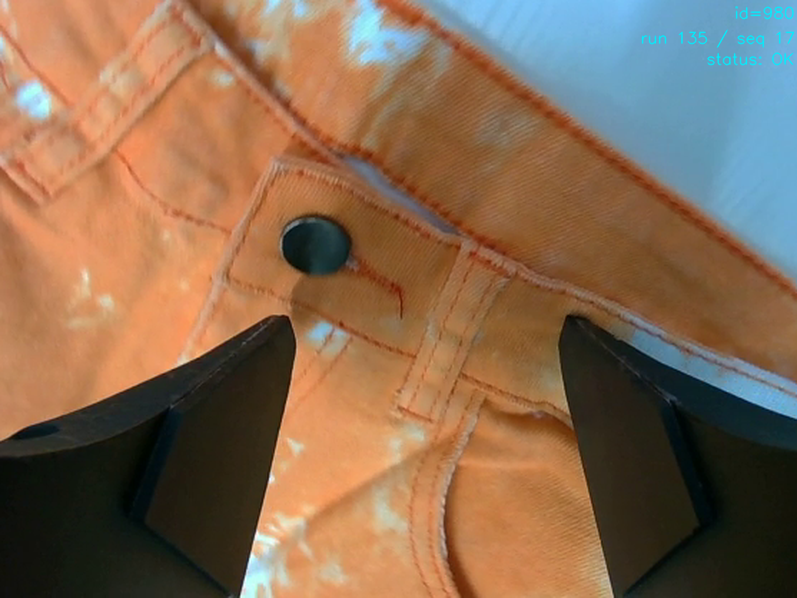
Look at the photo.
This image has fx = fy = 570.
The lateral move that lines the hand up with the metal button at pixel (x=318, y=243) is 2.7 centimeters left.
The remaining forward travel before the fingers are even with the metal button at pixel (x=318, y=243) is 1.2 centimeters.
